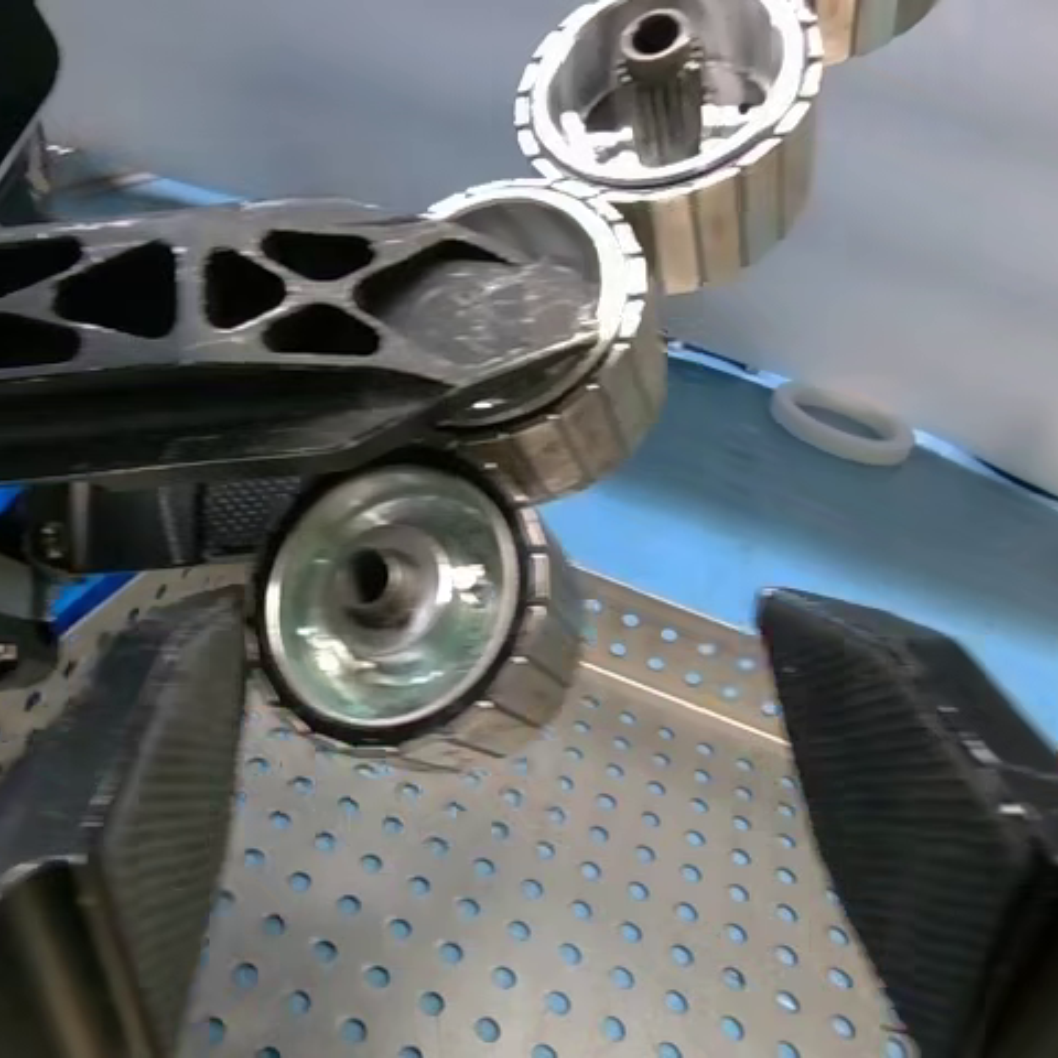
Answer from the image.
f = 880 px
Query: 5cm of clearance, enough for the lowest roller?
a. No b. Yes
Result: b
